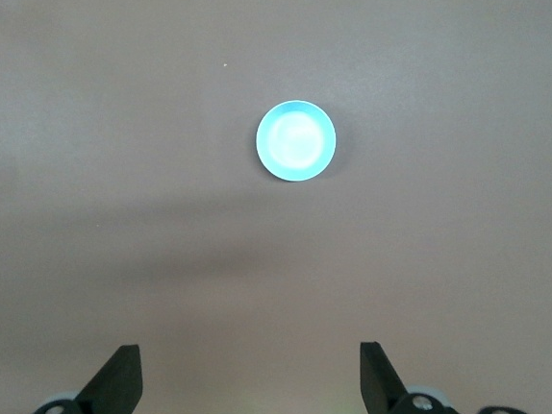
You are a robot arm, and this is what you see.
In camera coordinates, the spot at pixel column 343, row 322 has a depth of 65.3 centimeters.
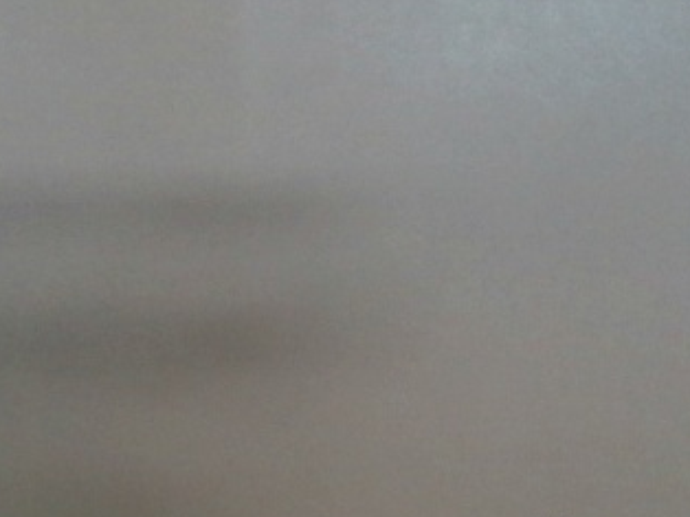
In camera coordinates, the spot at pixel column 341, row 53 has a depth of 54.6 centimeters.
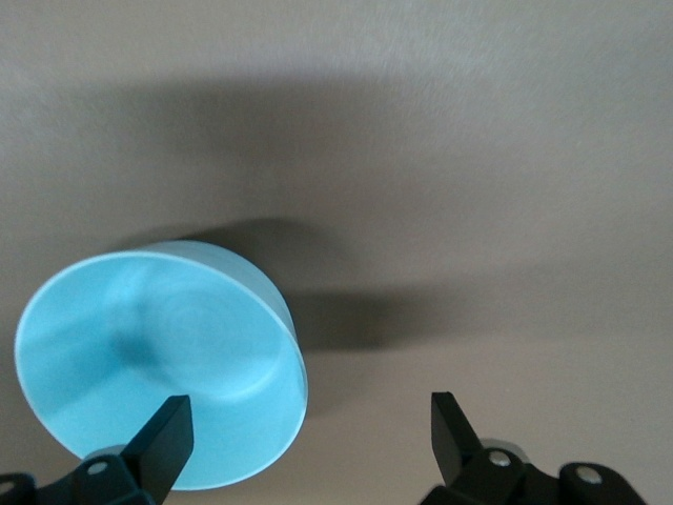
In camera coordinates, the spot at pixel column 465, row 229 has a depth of 18.7 centimeters.
